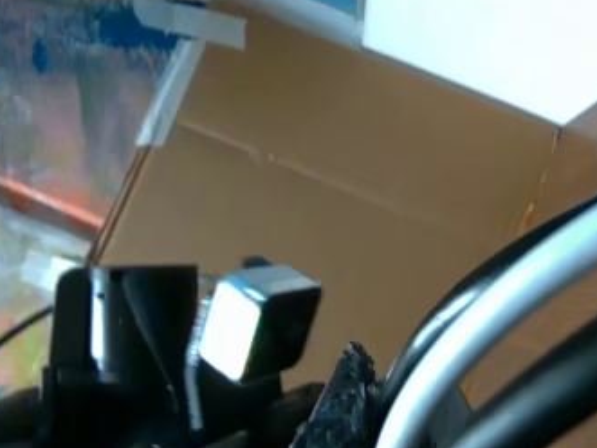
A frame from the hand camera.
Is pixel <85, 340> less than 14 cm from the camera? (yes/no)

no

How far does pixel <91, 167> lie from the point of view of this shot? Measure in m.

0.941 m

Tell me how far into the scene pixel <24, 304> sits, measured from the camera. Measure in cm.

93.0 cm

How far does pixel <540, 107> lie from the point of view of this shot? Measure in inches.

33.4 in

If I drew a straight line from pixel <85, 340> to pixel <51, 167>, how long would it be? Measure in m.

0.704 m

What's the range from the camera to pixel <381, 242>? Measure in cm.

88.3 cm

